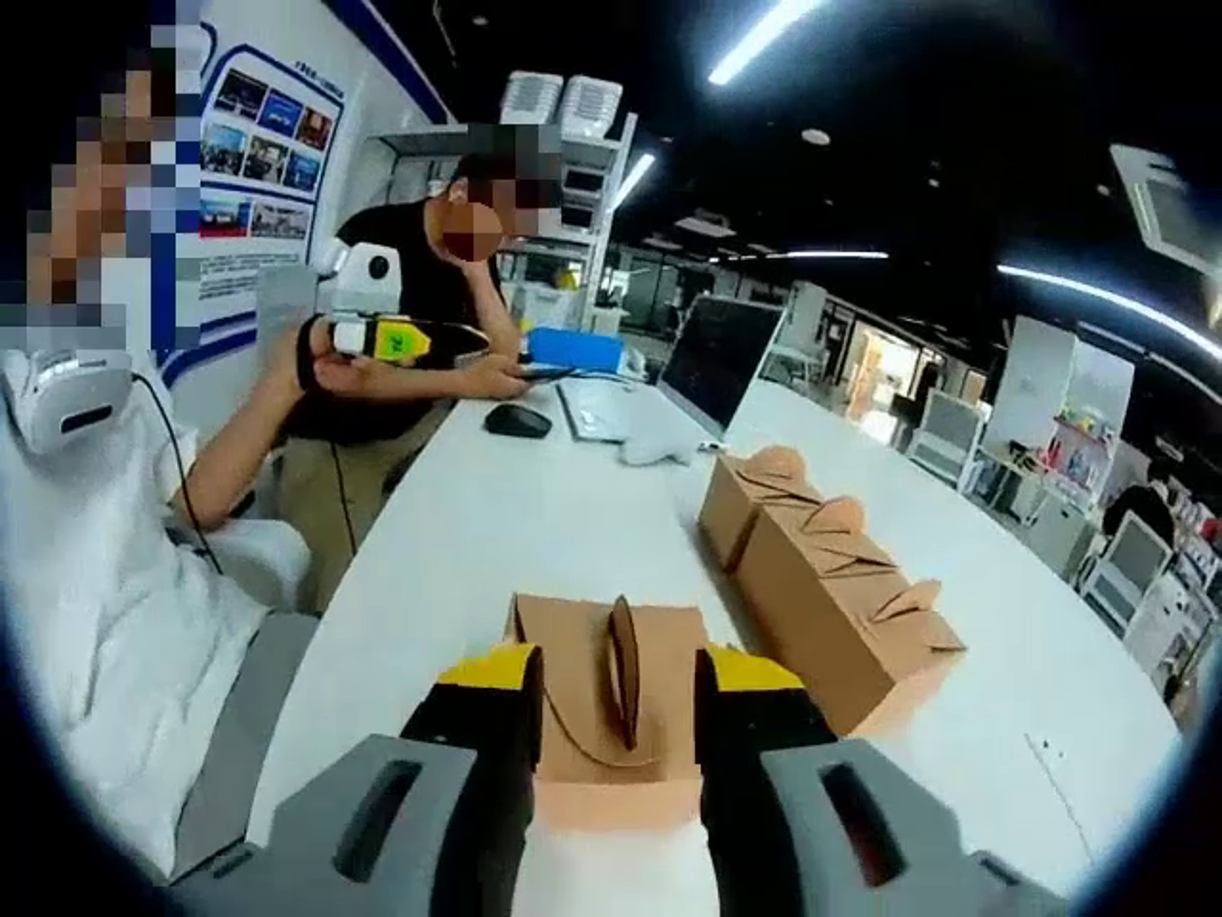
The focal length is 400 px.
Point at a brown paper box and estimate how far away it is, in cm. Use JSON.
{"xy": [745, 486], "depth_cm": 35.8}
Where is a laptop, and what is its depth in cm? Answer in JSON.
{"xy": [728, 335], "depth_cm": 72.3}
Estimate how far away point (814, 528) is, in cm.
28.7
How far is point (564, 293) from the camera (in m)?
2.058
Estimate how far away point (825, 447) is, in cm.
86.2
